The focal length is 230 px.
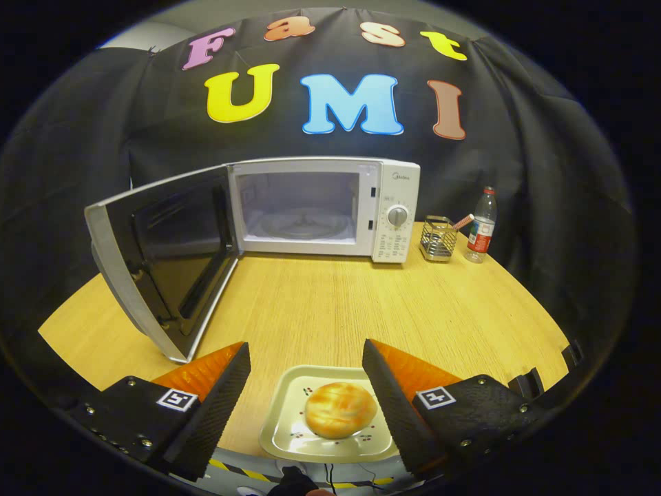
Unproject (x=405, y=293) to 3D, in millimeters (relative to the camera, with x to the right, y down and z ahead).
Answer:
(133, 90, 374)

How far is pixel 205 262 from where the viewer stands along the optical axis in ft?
0.998

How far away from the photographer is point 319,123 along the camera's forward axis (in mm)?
672

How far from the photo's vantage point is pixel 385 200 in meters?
0.403

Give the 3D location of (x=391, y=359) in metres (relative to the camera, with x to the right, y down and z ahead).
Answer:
(0.036, 0.070, 0.109)

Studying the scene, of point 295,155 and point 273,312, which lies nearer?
point 273,312

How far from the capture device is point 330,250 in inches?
18.30

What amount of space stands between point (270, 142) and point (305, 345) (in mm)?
744

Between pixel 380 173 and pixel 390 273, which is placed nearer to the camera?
pixel 380 173

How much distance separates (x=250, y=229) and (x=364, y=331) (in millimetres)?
360

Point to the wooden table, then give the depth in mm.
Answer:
(343, 303), 346 mm

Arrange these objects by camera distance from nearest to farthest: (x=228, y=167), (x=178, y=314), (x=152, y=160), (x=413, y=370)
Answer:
(x=413, y=370)
(x=178, y=314)
(x=228, y=167)
(x=152, y=160)

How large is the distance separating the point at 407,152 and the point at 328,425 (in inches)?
32.64

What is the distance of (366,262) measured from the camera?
472 millimetres

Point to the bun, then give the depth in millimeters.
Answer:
(340,410), 138 millimeters

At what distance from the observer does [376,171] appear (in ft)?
1.256

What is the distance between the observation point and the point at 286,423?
0.511 ft

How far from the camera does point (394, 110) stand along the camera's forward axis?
0.620 meters

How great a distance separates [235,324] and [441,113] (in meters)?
0.936
